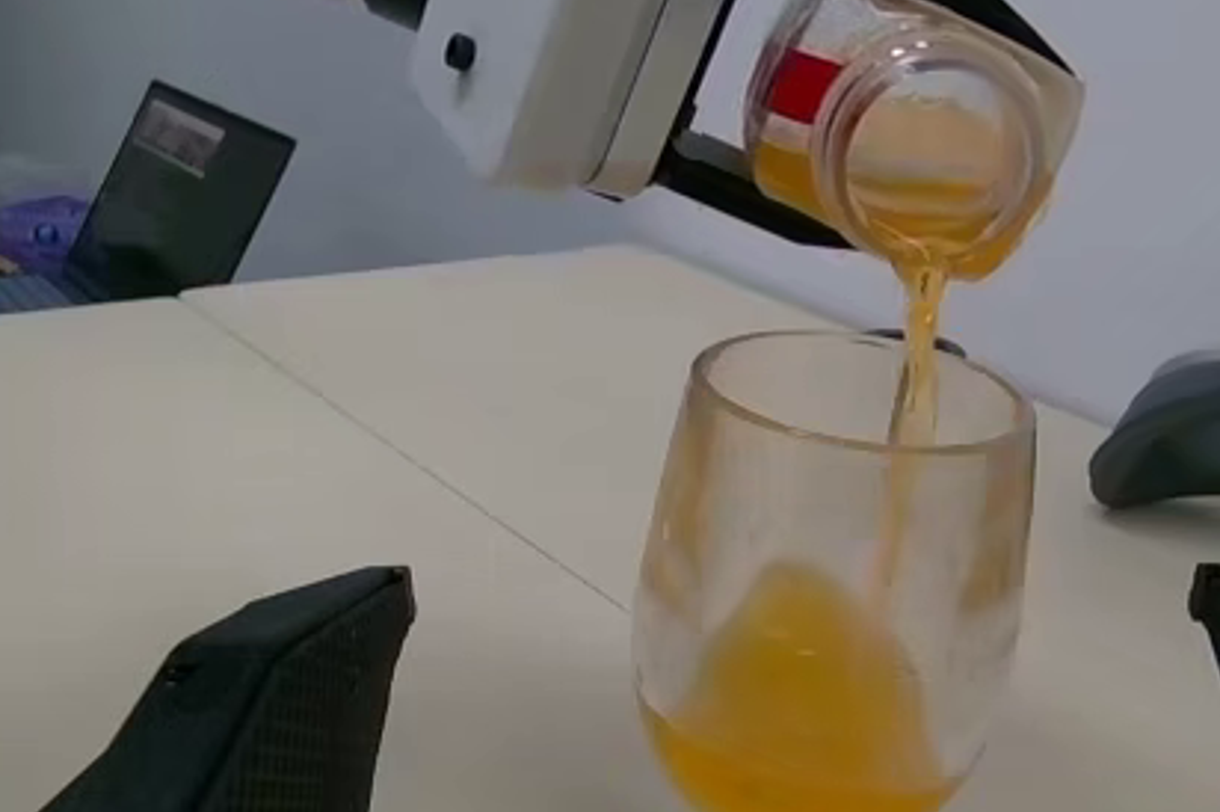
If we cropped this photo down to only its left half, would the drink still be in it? no
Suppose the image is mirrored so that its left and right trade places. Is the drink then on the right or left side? left
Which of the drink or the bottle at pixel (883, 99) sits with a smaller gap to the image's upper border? the bottle
